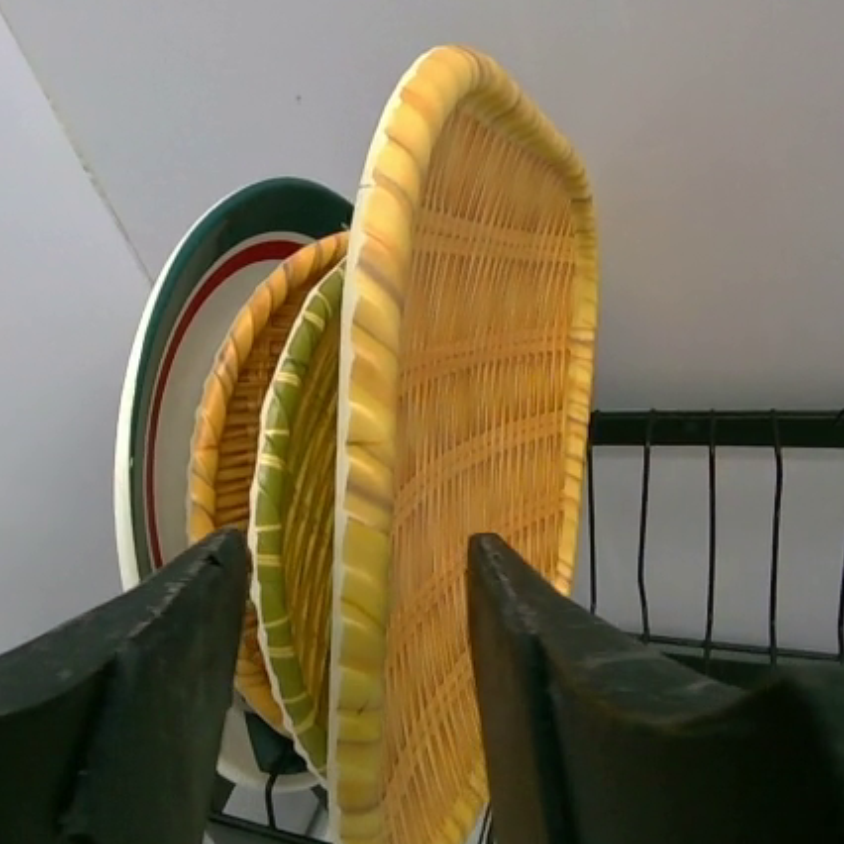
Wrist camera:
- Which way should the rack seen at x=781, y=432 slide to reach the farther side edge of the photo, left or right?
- Left.
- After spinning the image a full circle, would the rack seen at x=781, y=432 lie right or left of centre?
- Right.
